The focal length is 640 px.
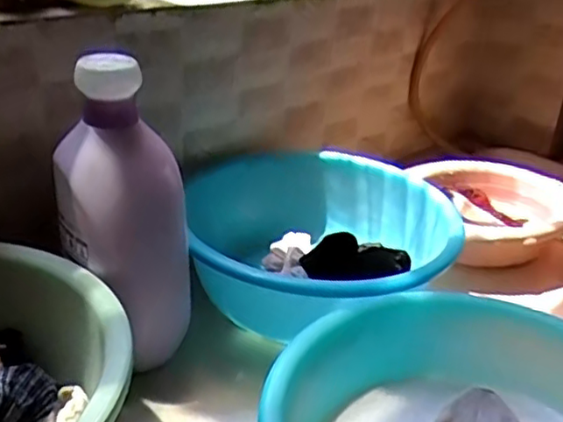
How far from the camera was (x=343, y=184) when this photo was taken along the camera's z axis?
97.4 centimetres

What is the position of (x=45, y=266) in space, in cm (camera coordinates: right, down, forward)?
(-24.2, 5.7, 66.2)

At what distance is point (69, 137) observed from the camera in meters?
0.645

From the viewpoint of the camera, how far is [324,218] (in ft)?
3.223

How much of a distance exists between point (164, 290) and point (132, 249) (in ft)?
0.212

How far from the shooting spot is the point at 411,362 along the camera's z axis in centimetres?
67.3

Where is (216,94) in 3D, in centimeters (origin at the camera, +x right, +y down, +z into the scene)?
(-9.0, -16.2, 88.9)

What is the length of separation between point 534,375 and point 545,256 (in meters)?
0.312

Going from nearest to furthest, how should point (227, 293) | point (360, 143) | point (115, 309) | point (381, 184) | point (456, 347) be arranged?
point (115, 309) → point (456, 347) → point (227, 293) → point (381, 184) → point (360, 143)

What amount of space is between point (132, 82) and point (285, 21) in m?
0.342

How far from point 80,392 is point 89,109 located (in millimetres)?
274

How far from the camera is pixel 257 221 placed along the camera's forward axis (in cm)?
93.5

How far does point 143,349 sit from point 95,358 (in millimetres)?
136

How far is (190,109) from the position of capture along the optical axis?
2.864ft

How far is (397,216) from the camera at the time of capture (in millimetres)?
926

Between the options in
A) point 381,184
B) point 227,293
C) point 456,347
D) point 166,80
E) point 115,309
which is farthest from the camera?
point 381,184

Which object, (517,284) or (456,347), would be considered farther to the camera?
(517,284)

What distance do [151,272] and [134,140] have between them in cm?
14.4

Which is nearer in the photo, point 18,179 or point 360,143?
point 18,179

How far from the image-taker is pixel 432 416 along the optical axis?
0.623m

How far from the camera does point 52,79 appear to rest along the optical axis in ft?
2.368

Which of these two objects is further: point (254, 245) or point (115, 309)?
point (254, 245)

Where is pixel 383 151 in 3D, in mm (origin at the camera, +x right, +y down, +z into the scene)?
(208, -122, 1297)
